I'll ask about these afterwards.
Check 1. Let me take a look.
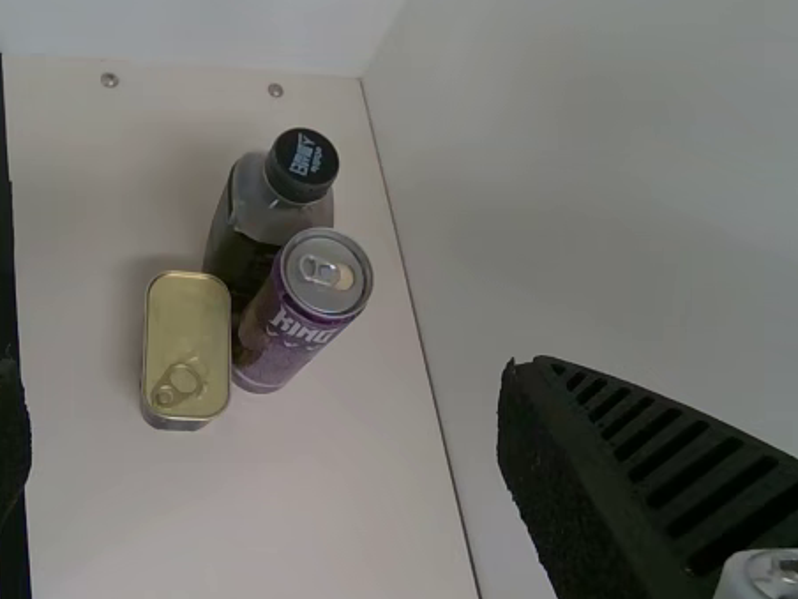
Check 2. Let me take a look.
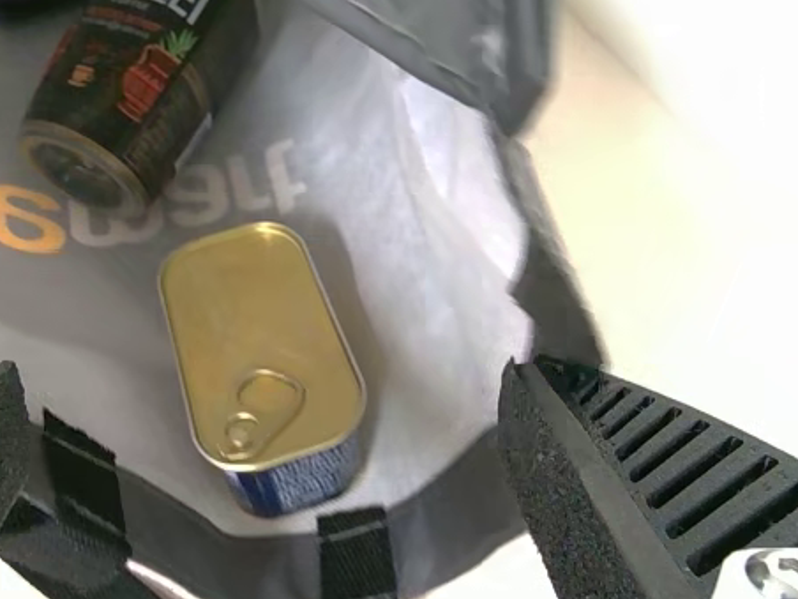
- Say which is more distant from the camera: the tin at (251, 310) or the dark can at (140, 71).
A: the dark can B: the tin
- A
